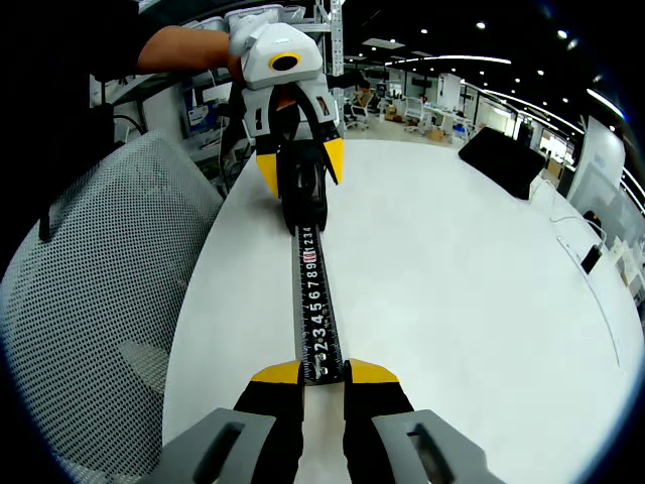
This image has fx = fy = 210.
1. Is pixel (424, 352) more in the foreground than pixel (362, 99)? Reply YES or NO.
YES
2. Is pixel (373, 180) more in the foreground than pixel (188, 106)? Reply YES or NO.
YES
3. Is pixel (386, 158) more in the foreground than pixel (325, 316)? Reply YES or NO.
NO
